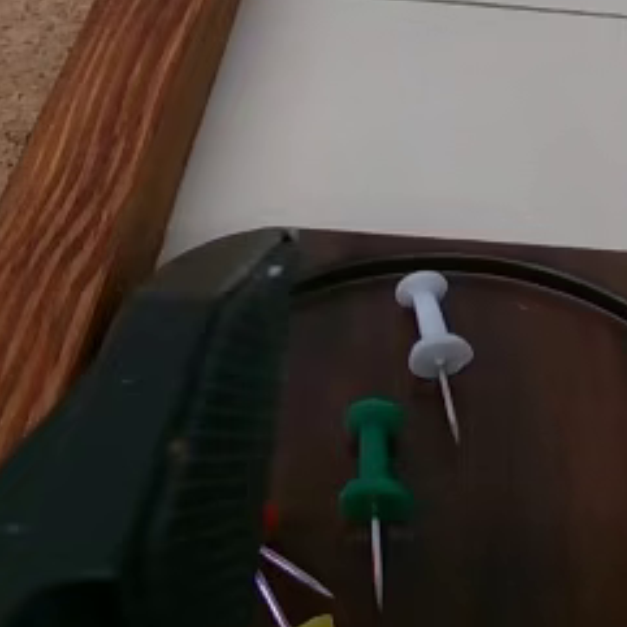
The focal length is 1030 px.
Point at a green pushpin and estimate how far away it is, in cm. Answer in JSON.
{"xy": [378, 498], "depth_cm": 12.1}
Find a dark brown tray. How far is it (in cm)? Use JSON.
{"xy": [625, 529], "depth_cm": 12.1}
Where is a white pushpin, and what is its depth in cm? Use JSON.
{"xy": [440, 355], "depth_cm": 13.2}
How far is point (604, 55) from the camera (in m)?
0.19
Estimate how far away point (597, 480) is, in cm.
12.5
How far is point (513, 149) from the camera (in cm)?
17.2
